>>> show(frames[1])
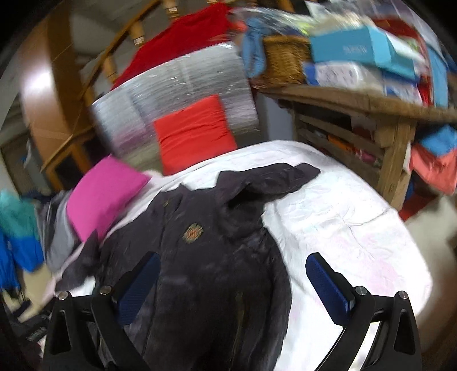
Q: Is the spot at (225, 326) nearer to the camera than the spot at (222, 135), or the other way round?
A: The spot at (225, 326)
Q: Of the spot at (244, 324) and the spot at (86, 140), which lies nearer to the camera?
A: The spot at (244, 324)
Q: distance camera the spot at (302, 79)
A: 49.5 cm
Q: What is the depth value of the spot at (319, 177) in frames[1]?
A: 46.0 cm
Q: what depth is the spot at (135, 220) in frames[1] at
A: 51.8 cm
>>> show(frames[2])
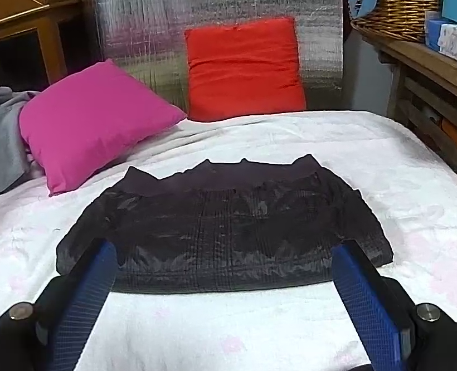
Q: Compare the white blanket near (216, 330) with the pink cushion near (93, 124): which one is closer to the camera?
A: The white blanket
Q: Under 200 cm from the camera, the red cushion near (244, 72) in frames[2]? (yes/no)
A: Yes
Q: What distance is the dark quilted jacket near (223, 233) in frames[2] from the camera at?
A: 51.5 cm
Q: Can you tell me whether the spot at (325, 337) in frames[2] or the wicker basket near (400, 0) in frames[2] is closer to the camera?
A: The spot at (325, 337) in frames[2]
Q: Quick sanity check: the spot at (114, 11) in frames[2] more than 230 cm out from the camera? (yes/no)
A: No
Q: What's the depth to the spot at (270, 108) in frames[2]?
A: 109.1 cm
